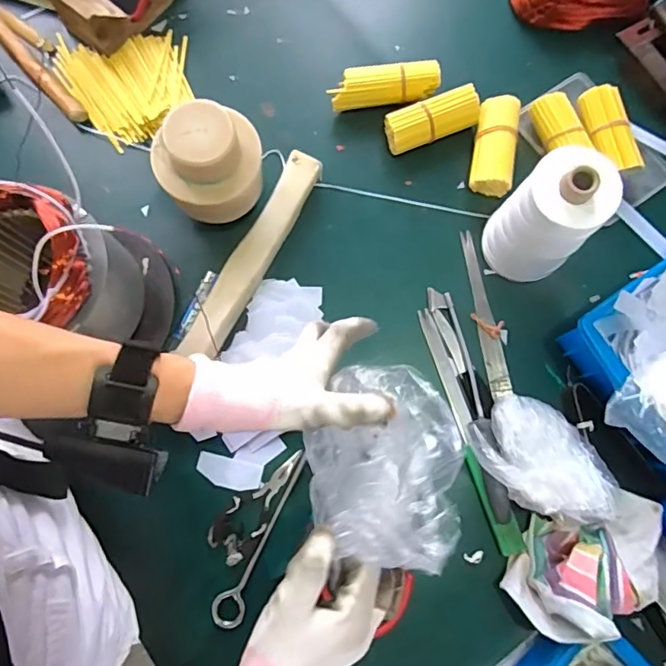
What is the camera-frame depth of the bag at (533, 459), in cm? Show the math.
Opposite edges: (495, 400), (603, 523)
True span parallel to the image plane: about 16.7 cm
Span in pixels = sqrt((603 - 495)^2 + (523 - 400)^2) = 164 px
Focal length: about 510 px
Distance = focal length * true span / span in pixels = 510 * 16.7 / 164 = 51.9 cm
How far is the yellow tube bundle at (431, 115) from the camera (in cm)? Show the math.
Opposite edges: (385, 137), (480, 101)
True span parallel to the image plane: about 12.3 cm
Span in pixels = sqrt((480 - 385)^2 + (137 - 101)^2) = 102 px
Distance = focal length * true span / span in pixels = 510 * 12.3 / 102 = 61.5 cm
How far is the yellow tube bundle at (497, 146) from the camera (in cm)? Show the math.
Opposite edges: (501, 95), (488, 197)
True span parallel to the image plane: about 12.3 cm
Span in pixels = sqrt((501 - 488)^2 + (197 - 95)^2) = 103 px
Distance = focal length * true span / span in pixels = 510 * 12.3 / 103 = 60.9 cm
